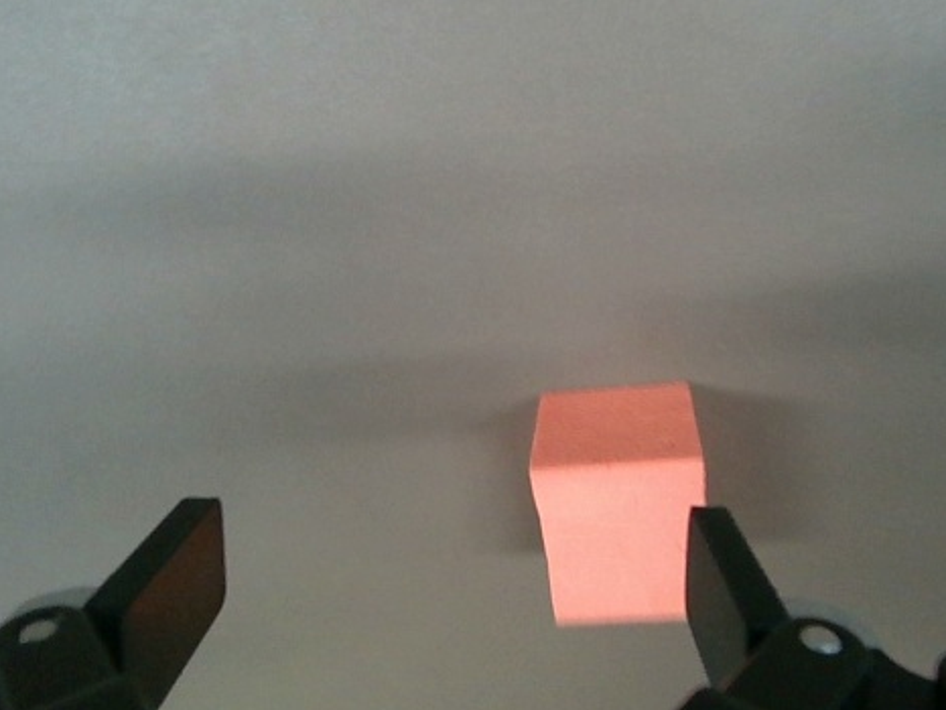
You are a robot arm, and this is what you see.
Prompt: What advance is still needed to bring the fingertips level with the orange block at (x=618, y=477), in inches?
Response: 3.6 inches along the approach axis.

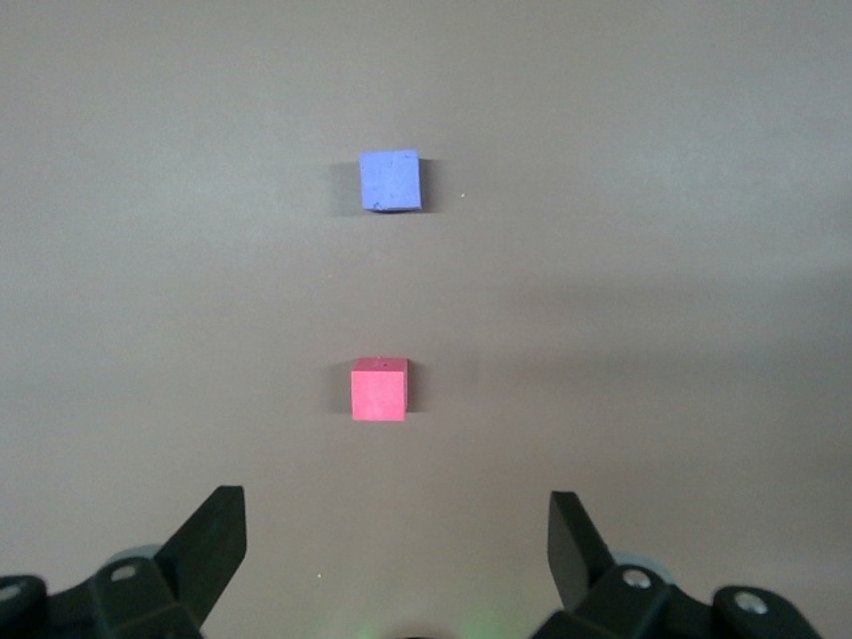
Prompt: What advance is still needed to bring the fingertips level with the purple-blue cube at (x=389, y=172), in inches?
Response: 15.6 inches along the approach axis.

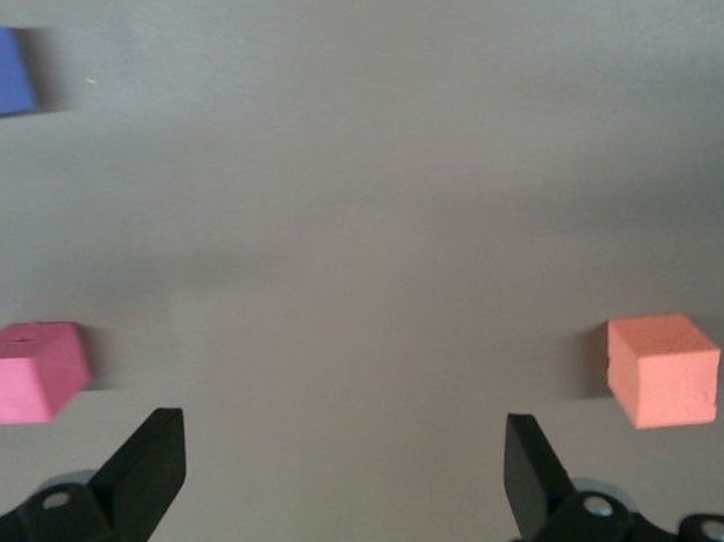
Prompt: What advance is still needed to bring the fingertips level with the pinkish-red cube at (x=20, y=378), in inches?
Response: 9.8 inches along the approach axis.

